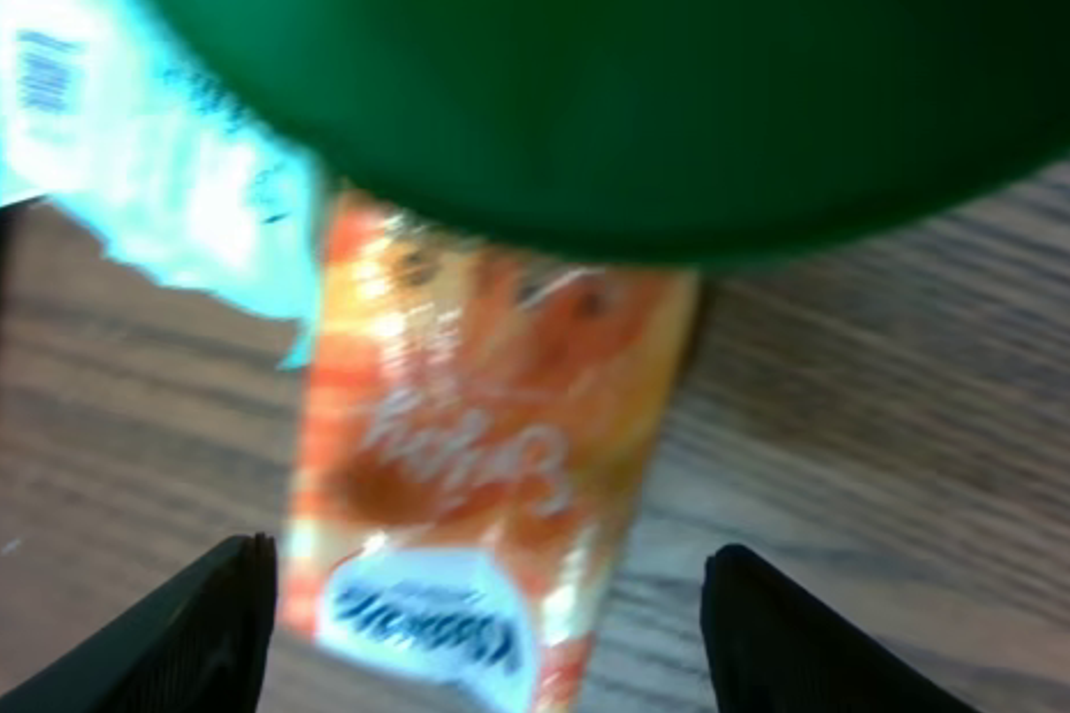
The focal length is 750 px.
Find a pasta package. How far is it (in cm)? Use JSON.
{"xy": [498, 362], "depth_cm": 9.7}
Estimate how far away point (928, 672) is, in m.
0.12
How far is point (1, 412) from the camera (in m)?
0.17
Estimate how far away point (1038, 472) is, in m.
0.11
